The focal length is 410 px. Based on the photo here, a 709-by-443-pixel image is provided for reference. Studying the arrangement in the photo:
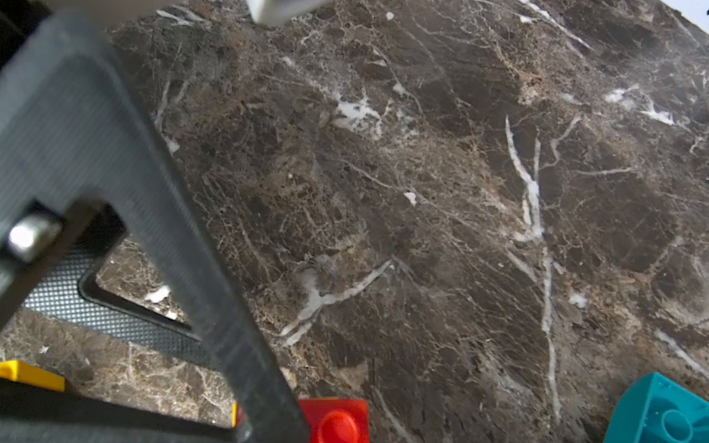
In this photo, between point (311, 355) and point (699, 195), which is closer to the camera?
point (311, 355)

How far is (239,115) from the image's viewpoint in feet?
0.84

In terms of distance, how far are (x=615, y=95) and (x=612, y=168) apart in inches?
2.20

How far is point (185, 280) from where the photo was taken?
6.1 centimetres

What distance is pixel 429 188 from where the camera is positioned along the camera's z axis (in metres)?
0.25

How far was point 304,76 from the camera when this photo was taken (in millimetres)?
280

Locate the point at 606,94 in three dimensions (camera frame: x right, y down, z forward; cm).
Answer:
(15.8, -7.3, 31.0)

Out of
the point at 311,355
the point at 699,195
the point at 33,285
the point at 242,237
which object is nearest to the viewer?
the point at 33,285

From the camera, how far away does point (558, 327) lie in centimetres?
22.7

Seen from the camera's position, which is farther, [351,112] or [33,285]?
[351,112]

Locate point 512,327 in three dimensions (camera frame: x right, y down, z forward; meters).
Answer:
(0.080, 0.052, 0.223)

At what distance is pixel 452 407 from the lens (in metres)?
0.20

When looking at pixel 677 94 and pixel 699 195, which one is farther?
pixel 677 94

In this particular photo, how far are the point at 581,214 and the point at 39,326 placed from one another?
29.8cm

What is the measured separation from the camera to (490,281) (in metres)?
0.23

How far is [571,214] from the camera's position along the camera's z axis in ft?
0.86

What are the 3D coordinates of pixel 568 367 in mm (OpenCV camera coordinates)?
(105, 70, 218)

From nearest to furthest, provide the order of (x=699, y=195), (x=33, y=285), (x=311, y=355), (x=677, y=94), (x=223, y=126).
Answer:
(x=33, y=285) < (x=311, y=355) < (x=223, y=126) < (x=699, y=195) < (x=677, y=94)

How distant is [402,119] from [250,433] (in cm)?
22.8

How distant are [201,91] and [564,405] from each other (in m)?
0.26

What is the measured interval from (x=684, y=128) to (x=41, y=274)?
35.8 cm

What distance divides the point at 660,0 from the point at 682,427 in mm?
293

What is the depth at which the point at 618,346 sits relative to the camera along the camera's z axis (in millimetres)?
228
